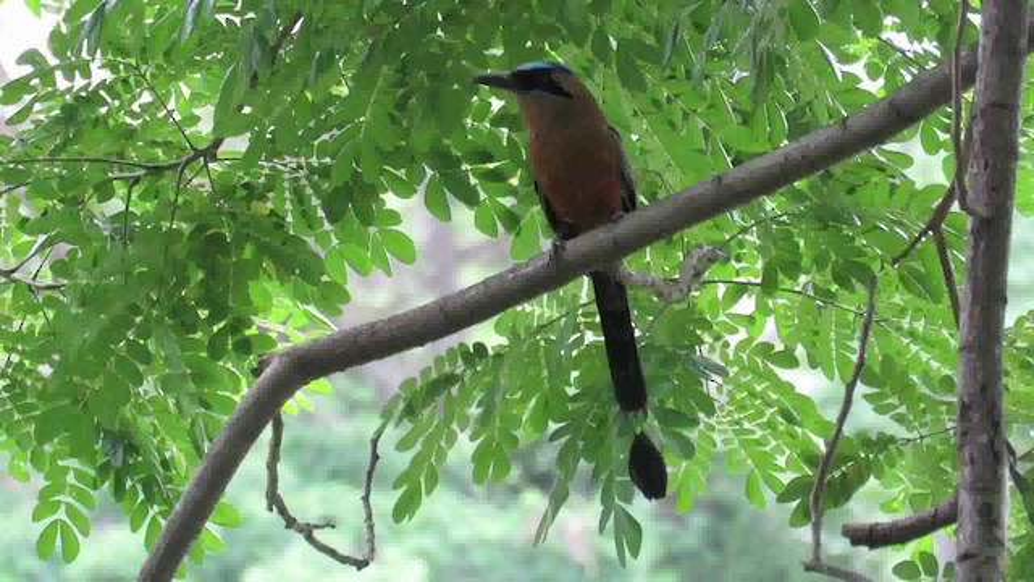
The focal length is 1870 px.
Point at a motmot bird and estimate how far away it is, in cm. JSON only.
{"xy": [582, 207], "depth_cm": 169.0}
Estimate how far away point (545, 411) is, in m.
1.598
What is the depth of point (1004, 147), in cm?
109.6
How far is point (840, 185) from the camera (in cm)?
154.5
